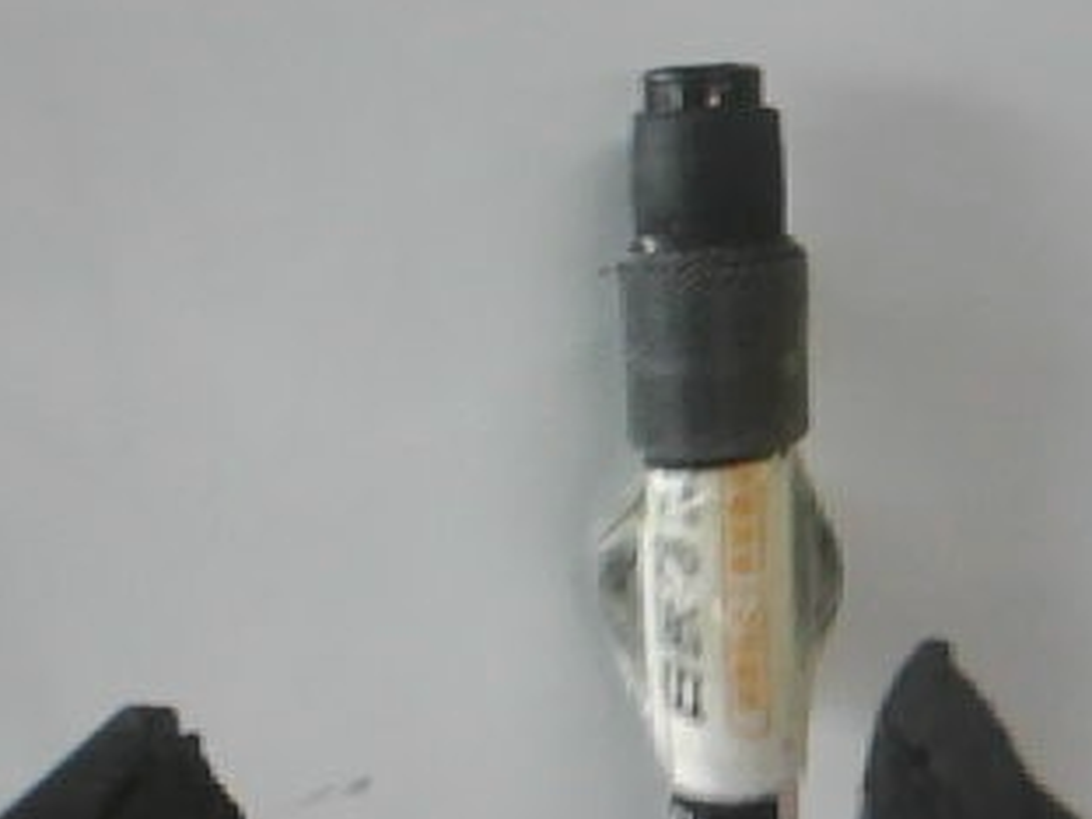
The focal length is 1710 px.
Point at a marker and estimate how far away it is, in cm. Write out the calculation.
Position in the image: (719, 568)
Opposite edges: (617, 640), (817, 640)
Span in pixels = 817 − 617 = 200 px
Actual span ≈ 2.4 cm
Depth = focal length × actual span / span in pixels = 1710 × 2.4 / 200 = 20.5 cm
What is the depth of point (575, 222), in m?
0.200
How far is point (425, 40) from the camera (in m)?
0.194
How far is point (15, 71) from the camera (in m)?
0.196
